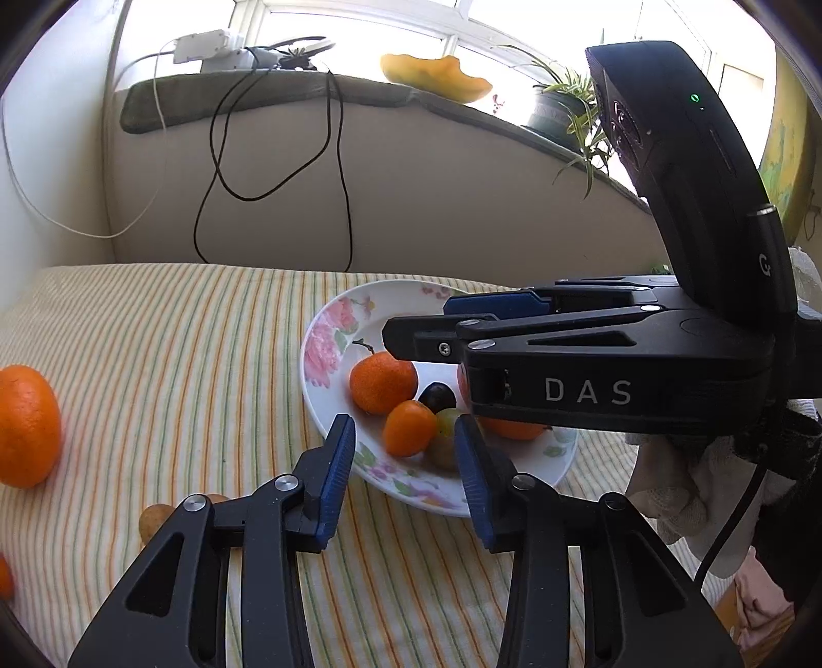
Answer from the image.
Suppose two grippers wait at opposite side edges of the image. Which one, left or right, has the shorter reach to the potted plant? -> right
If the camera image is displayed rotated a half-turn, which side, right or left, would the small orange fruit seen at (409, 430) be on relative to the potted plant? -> right
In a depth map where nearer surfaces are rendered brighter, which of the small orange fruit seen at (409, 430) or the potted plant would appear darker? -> the potted plant
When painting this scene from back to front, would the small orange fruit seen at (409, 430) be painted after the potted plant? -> yes
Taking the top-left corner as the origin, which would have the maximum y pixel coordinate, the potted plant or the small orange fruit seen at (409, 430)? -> the small orange fruit
